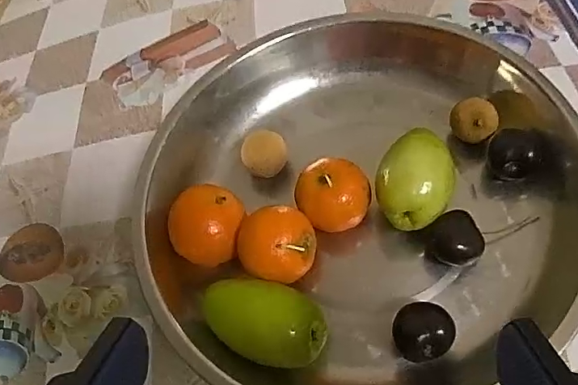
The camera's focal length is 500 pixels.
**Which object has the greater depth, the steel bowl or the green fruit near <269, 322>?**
As for the steel bowl and the green fruit near <269, 322>, the farther away is the steel bowl.

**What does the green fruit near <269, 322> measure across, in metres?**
The green fruit near <269, 322> is approximately 0.034 m in width.

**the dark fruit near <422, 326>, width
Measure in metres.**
In reality, the dark fruit near <422, 326> is 0.026 m wide.

